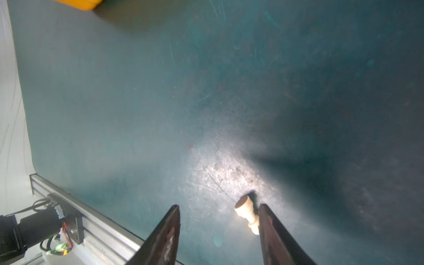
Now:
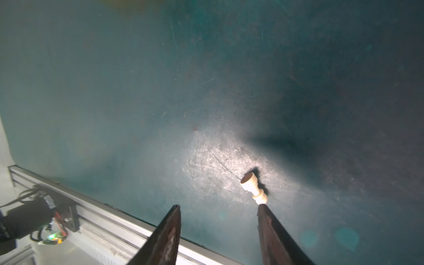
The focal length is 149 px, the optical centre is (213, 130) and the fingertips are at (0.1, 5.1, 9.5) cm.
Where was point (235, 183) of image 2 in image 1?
[230, 206]
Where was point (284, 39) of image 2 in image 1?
[278, 55]
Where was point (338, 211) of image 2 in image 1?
[347, 249]
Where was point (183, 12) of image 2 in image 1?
[180, 33]
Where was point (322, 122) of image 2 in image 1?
[322, 144]
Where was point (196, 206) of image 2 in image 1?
[191, 228]
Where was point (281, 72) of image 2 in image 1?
[275, 90]
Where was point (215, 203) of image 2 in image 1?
[210, 227]
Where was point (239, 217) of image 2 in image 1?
[235, 245]
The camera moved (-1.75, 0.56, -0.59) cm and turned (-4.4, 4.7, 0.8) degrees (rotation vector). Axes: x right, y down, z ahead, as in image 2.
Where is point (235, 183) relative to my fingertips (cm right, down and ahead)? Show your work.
Match in image 1: (230, 206)
Lens distortion: small
Without the rotation = (230, 206) rotated by (4.4, -4.7, -0.8) degrees = (218, 192)
Shift in x = 218 - 235 = -17 px
Pixels from centre = 218 - 213 = 5 px
Depth = (focal length · move right - pixels from centre · move ahead) / shift = (149 · (-1.75) - 5 · (-0.59)) / (-17) = (-260.75 - (-2.95)) / (-17) = -257.8 / (-17) = 15.2 cm
Right of the camera ≈ 2.2 cm
Down from the camera ≈ 5.0 cm
From the fingertips = (right, down, depth) - fingertips = (2.2, 5.0, 15.2) - (0.1, 5.1, 9.5) = (2.1, -0.1, 5.7) cm
Between the fingers? no
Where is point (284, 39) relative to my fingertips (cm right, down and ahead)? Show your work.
Match in image 1: (278, 55)
Lens distortion: small
Without the rotation = (278, 55) rotated by (4.4, -4.7, -0.8) degrees = (265, 42)
Shift in x = 265 - 284 = -19 px
Pixels from centre = 265 - 213 = 52 px
Depth = (focal length · move right - pixels from centre · move ahead) / shift = (149 · (-1.75) - 52 · (-0.59)) / (-19) = (-260.75 - (-30.68)) / (-19) = -230.07 / (-19) = 12.1 cm
Right of the camera ≈ 5.7 cm
Down from the camera ≈ -6.9 cm
From the fingertips = (right, down, depth) - fingertips = (5.7, -6.9, 12.1) - (0.1, 5.1, 9.5) = (5.6, -12.0, 2.6) cm
Between the fingers? no
